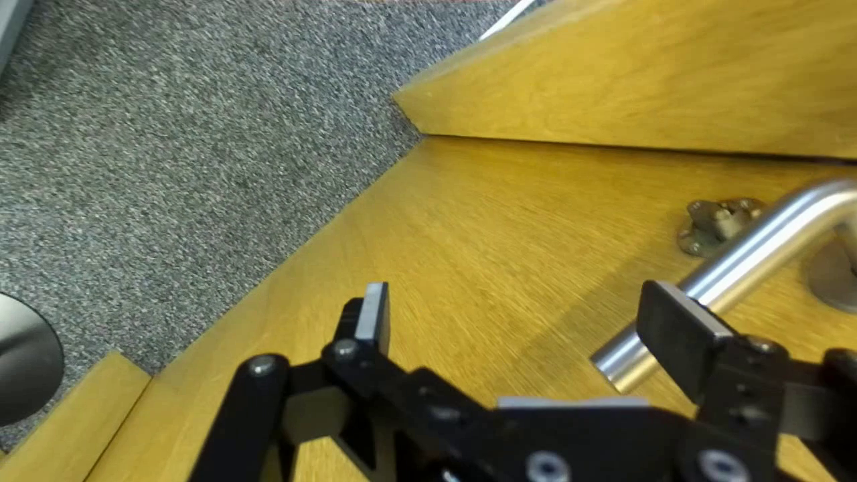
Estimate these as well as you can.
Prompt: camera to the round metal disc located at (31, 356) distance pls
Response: about 1053 mm

